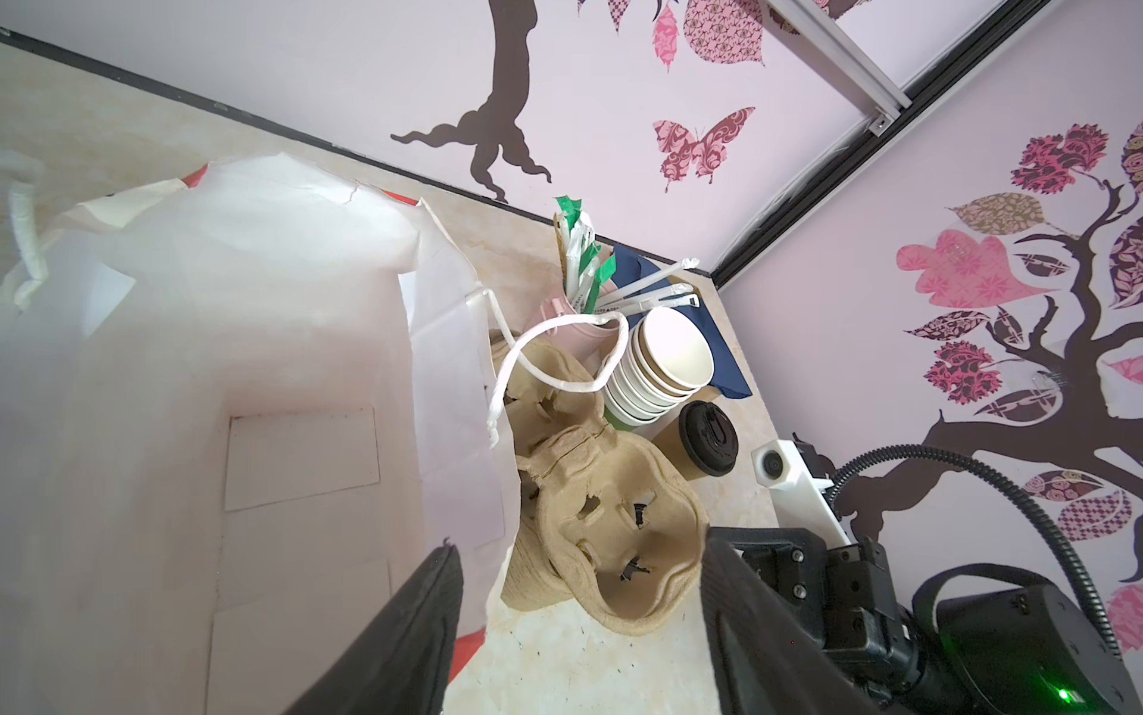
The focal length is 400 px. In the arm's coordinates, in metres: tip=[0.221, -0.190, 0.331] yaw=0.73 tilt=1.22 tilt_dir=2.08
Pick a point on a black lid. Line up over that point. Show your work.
Black lid: at (708, 439)
Going straight down, the gripper lands at: (468, 614)
Gap right in the image ≈ 0.311 m
Gap up in the image ≈ 0.202 m
Image right, in the arm's axes = (cos(yaw), sin(yaw)) = (cos(0.73), sin(0.73)) = (0.745, 0.667)
Image up, in the arm's axes = (-sin(yaw), cos(yaw)) = (-0.667, 0.745)
Move = gap right × image right + gap up × image up = 0.311 × (0.745, 0.667) + 0.202 × (-0.667, 0.745) = (0.097, 0.358) m
New position = tip + move = (0.221, -0.190) + (0.097, 0.358) = (0.318, 0.168) m
Distance to move = √(0.097² + 0.358²) = 0.371 m
Lined up before moving (within 0.02 m)? 0.371 ≥ 0.02, so no
